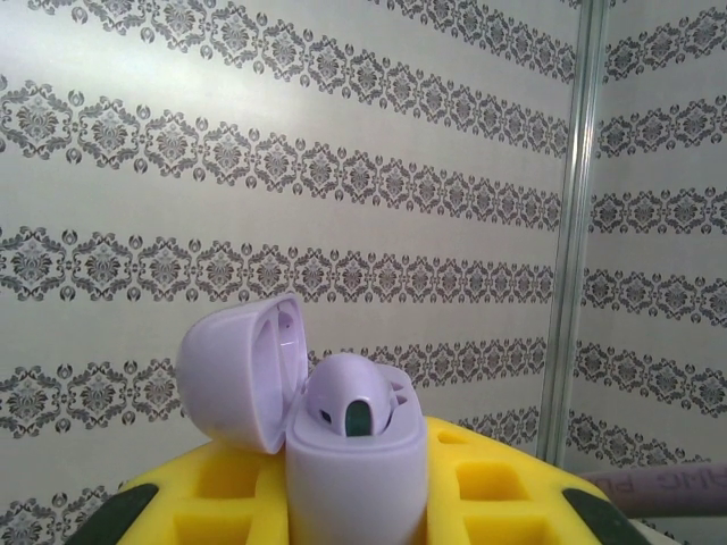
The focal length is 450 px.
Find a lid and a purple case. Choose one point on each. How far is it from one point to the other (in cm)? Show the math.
Lid: at (244, 369), depth: about 6.2 cm
Purple case: at (357, 454), depth: about 5.7 cm
Difference across the image: about 1.8 cm
Depth difference = 6.2 - 5.7 = 0.5 cm
Distance = sqrt(difference across the image^2 + depth difference^2) = sqrt(1.8^2 + 0.5^2) = 1.9 cm
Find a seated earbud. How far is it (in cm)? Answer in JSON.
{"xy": [347, 397], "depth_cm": 6.2}
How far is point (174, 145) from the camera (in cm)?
48.1
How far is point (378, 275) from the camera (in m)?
0.636
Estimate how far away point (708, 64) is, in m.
0.669
